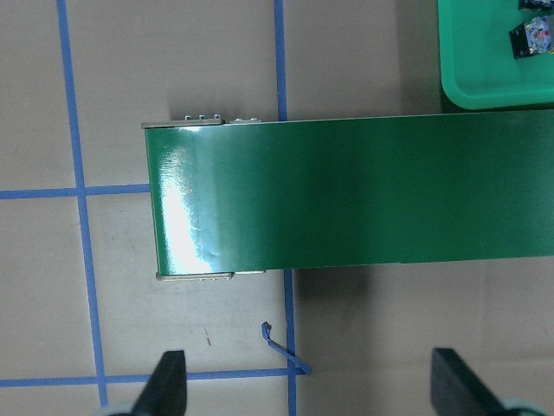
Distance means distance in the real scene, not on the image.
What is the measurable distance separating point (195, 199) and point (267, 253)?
0.090 m

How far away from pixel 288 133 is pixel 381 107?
136mm

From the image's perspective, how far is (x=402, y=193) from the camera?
1.317 feet

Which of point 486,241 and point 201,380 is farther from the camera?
point 201,380

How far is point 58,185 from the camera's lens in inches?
18.37

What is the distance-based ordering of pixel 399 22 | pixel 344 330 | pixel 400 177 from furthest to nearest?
pixel 344 330, pixel 399 22, pixel 400 177

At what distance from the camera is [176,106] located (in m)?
0.457

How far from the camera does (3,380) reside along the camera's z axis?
0.500m

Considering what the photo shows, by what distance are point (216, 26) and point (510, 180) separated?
0.352 meters

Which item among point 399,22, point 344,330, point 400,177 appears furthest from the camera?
point 344,330

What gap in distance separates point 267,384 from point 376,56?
0.417 m

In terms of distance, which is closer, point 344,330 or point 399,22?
point 399,22

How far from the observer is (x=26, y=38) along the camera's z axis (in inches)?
17.43

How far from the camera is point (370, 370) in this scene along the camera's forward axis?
1.662 ft

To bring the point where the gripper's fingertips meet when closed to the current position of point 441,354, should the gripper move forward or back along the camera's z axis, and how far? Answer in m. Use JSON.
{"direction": "back", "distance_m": 0.022}

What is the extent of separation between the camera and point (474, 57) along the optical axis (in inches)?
17.79

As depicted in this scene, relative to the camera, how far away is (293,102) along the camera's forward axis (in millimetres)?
459

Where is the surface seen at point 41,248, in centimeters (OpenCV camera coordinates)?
(-28.5, 4.9, 47.7)

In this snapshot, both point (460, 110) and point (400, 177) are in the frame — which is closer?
point (400, 177)

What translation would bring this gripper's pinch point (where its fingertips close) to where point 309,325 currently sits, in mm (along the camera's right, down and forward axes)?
(24, 87, 336)

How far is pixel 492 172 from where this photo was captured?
15.75 inches

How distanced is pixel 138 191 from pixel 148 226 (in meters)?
0.042

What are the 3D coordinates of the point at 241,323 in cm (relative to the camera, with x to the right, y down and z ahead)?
(-4.8, 14.3, 49.5)

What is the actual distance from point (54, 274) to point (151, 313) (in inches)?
4.91

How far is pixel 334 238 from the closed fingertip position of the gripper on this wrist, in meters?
0.251

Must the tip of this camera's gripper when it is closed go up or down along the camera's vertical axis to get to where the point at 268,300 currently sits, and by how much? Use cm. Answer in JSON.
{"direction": "down", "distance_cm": 5.5}

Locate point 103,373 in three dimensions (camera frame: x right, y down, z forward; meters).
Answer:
(-0.222, 0.209, 0.501)
